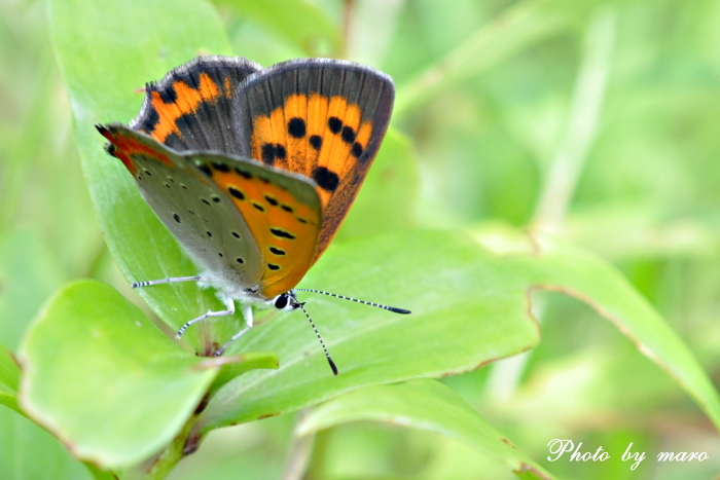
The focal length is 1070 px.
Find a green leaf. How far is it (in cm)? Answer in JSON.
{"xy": [378, 335], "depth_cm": 10.0}
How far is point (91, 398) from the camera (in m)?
0.074
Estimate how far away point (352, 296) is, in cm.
10.5
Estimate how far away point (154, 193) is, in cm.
10.1
